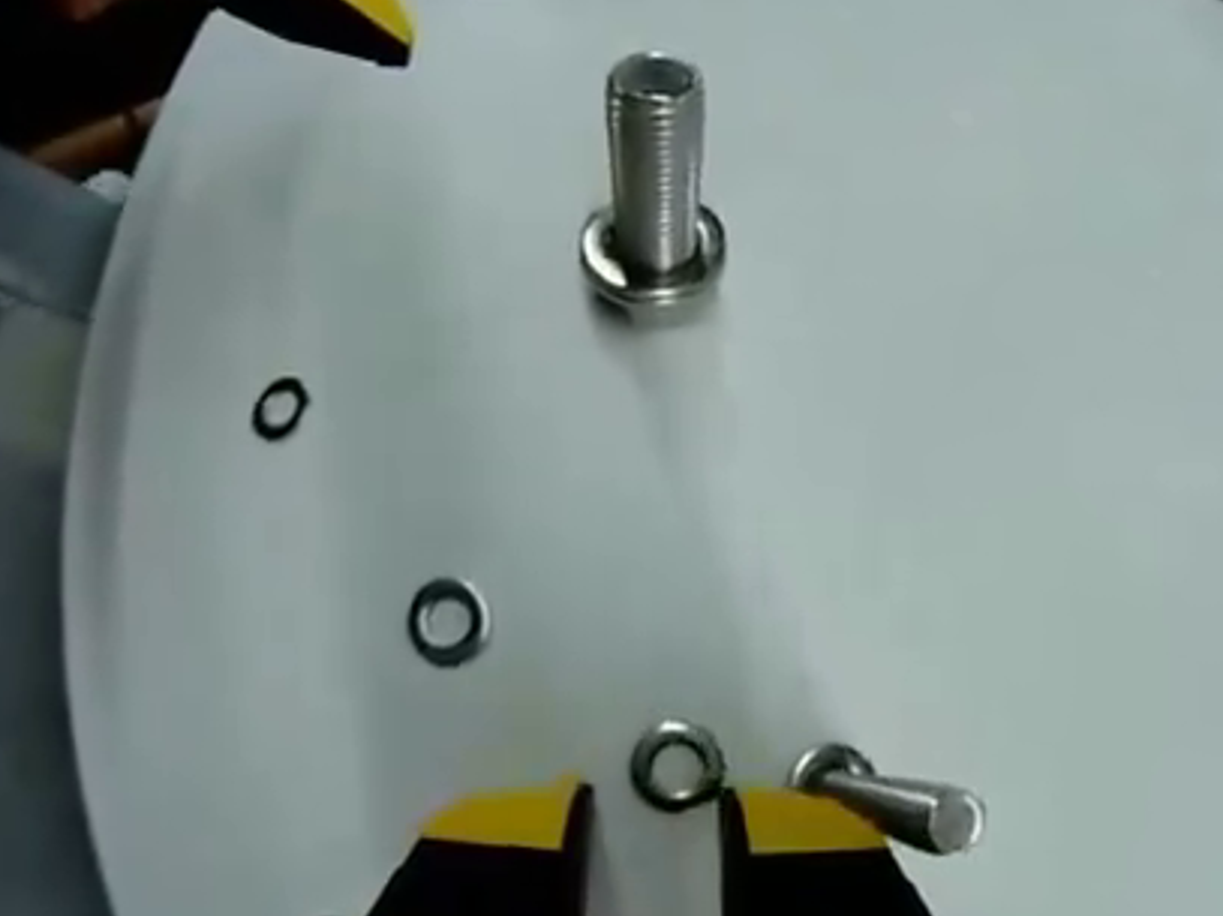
How wide should I open the fingers to get around the small washer @ (668, 737)? Report lengths in centimeters.
The real width of the small washer @ (668, 737) is roughly 1.9 centimetres.
How far is the small washer @ (668, 737) from me, looking through this camera? Report lengths in centimeters.
From the viewpoint of this photo, the small washer @ (668, 737) is 12.6 centimetres away.
